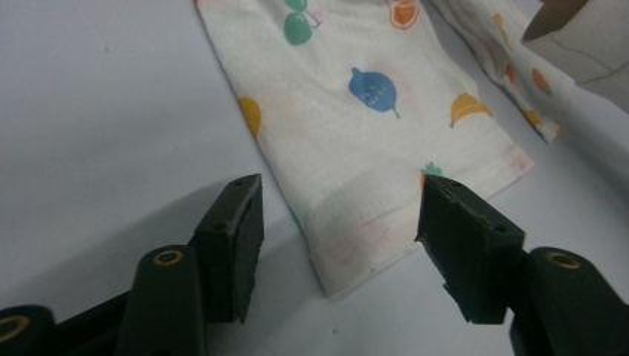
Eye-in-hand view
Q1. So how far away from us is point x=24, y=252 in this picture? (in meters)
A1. ~0.082 m

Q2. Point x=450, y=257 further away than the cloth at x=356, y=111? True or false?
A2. false

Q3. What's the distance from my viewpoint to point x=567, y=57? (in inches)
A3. ~7.7 in

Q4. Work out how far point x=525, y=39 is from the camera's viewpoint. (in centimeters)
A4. ~21.3 cm

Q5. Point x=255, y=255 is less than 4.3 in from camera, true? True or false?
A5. true

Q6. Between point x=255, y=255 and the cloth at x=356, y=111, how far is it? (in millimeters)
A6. ~92 mm

